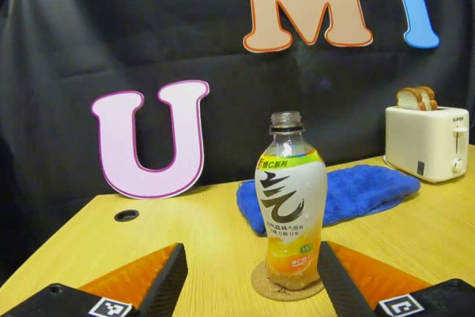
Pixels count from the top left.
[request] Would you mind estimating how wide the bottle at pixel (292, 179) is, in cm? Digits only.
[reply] 5.1
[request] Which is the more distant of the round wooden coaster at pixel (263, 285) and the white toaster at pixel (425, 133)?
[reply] white toaster
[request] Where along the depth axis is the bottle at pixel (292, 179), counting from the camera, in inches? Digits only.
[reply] 6.7
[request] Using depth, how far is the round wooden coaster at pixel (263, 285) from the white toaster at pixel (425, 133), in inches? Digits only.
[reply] 16.2
